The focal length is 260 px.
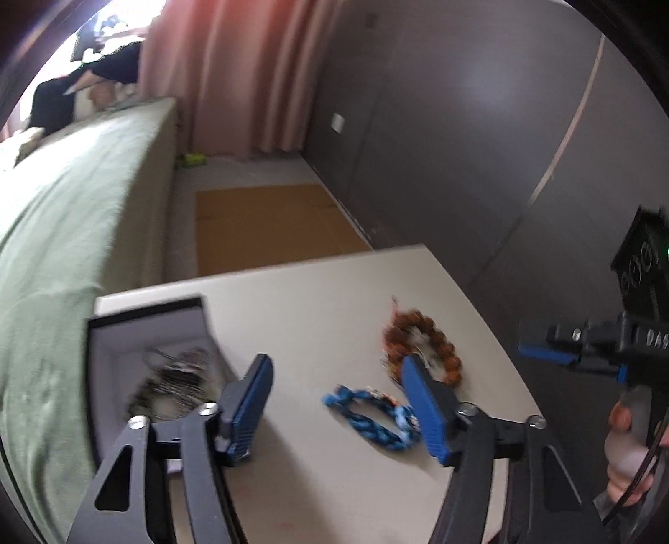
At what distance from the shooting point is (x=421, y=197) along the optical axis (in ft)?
2.569

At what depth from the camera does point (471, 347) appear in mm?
269

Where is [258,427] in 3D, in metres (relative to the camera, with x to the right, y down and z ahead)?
(-0.059, 0.104, 0.170)

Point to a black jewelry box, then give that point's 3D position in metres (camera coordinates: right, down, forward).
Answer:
[146, 360], at (-0.160, 0.059, 0.168)

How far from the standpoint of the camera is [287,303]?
0.823 feet

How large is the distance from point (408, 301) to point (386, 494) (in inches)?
8.15

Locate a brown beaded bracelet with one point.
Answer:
(422, 347)

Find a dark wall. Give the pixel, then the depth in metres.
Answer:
[460, 126], 0.570 metres

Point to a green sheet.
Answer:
(63,234)

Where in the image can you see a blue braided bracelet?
[372, 414]

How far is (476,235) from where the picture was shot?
629 millimetres

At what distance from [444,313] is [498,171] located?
1.624 ft

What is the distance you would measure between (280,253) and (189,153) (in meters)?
0.993

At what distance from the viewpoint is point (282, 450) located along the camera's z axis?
162mm

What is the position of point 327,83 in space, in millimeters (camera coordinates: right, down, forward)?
(-53, -1156, 1100)

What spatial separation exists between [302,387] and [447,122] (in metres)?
0.797

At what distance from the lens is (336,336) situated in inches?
9.50

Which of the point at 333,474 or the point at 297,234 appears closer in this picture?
the point at 333,474

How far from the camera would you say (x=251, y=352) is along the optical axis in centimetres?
20.9

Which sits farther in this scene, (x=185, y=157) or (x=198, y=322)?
(x=185, y=157)

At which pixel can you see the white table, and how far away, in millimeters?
(314, 318), 247 millimeters

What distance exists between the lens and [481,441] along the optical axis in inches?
2.20
